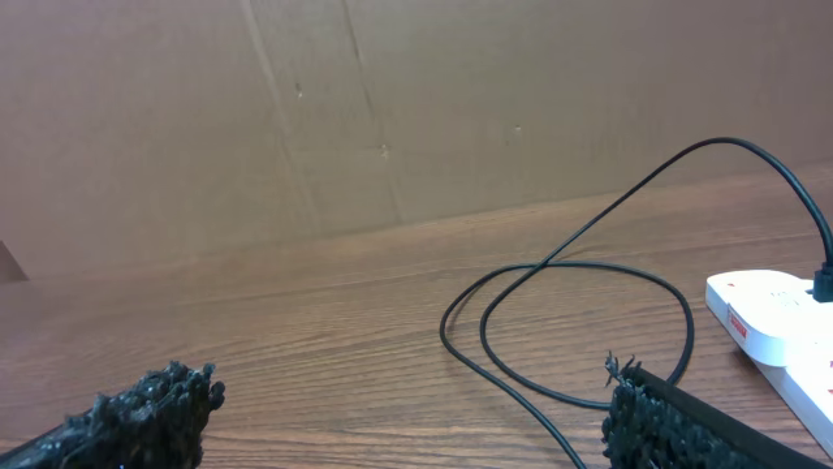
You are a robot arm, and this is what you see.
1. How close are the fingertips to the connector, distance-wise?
About 28.7 centimetres.
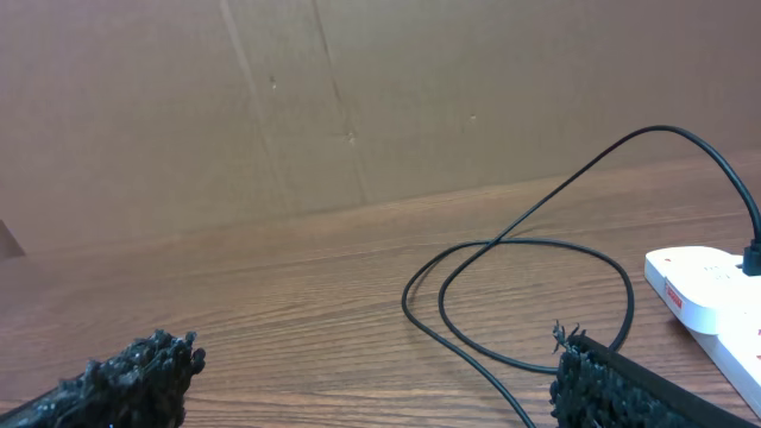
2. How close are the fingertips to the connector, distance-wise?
About 28.8 centimetres.
